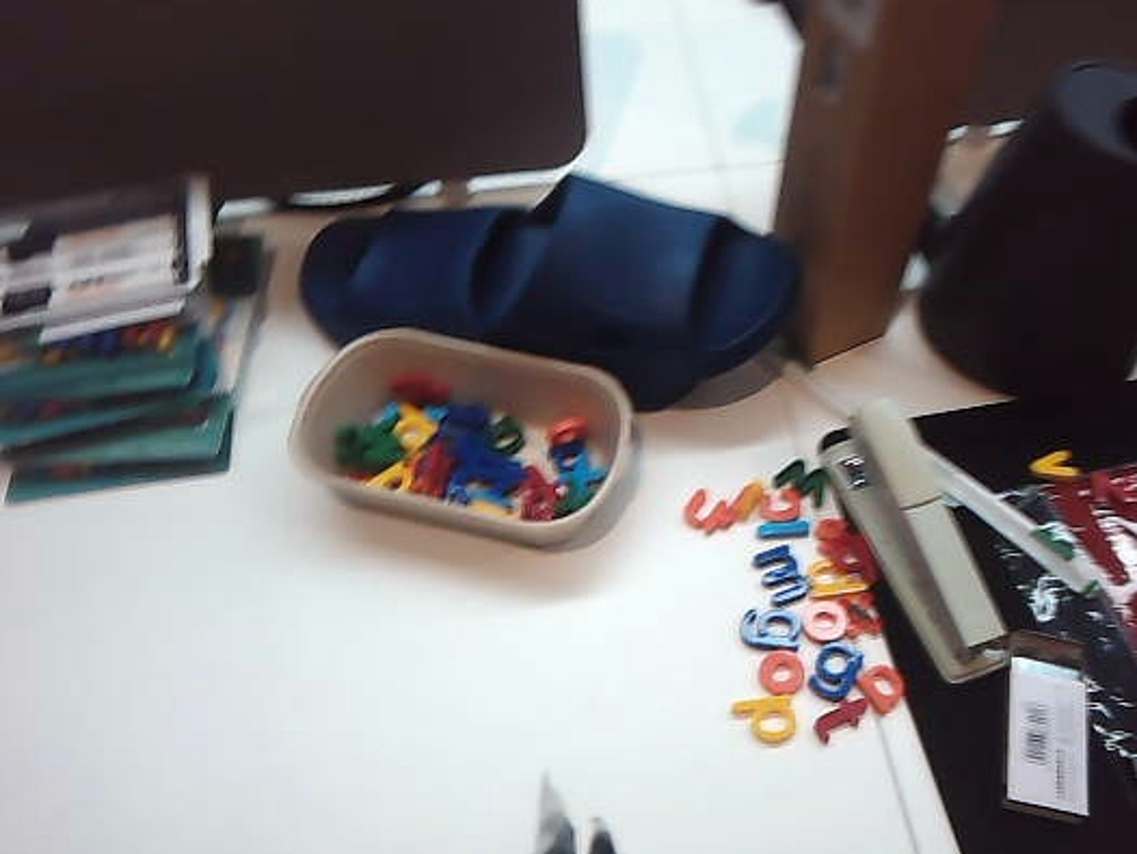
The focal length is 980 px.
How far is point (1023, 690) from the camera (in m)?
0.508
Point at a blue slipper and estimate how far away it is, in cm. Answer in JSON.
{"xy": [645, 288], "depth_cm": 56.4}
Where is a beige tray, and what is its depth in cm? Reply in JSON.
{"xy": [539, 390], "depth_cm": 60.1}
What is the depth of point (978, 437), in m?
0.617
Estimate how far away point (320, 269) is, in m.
0.656
